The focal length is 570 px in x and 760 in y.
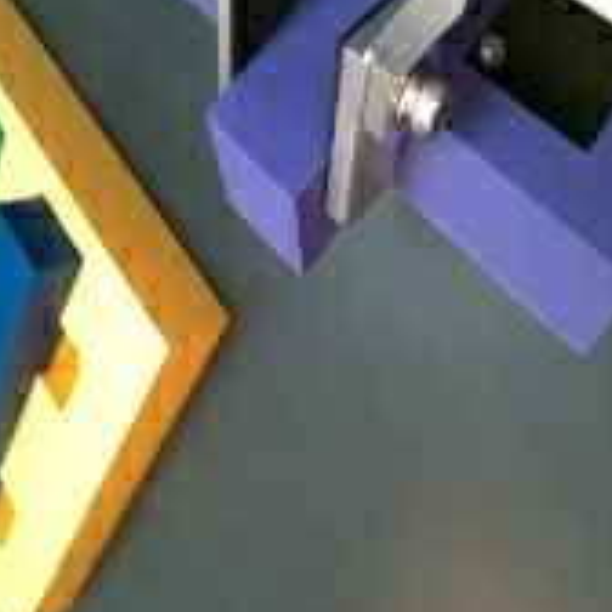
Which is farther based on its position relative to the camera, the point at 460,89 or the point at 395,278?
the point at 395,278

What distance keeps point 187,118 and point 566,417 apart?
0.209m

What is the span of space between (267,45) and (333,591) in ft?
0.732

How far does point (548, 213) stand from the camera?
13.6 centimetres

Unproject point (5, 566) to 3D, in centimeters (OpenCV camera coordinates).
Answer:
(-18.7, 12.1, 34.9)

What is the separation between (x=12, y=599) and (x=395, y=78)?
352 millimetres

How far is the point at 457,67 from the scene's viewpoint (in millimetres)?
150

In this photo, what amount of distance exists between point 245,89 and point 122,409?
0.170 m

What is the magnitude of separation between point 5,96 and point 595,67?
0.275m

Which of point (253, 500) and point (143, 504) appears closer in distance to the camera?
point (253, 500)

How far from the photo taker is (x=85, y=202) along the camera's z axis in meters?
0.278

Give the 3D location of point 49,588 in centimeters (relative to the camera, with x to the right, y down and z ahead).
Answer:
(-15.2, 12.5, 33.4)

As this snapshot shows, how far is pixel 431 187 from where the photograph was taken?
0.157 m

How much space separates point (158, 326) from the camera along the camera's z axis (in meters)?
0.262

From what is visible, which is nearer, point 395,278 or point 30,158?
point 395,278

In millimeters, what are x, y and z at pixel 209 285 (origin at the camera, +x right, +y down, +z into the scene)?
(-53, -8, 309)

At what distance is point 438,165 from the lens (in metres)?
0.151

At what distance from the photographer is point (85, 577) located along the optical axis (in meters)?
0.389

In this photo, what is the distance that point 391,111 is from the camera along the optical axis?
0.121m

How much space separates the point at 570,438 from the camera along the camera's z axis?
0.238 m

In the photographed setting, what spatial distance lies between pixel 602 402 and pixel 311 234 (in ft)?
0.470

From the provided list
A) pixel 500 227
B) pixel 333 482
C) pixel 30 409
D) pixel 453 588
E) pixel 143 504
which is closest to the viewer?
pixel 500 227

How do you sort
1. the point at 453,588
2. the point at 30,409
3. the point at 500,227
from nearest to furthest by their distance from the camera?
the point at 500,227
the point at 453,588
the point at 30,409
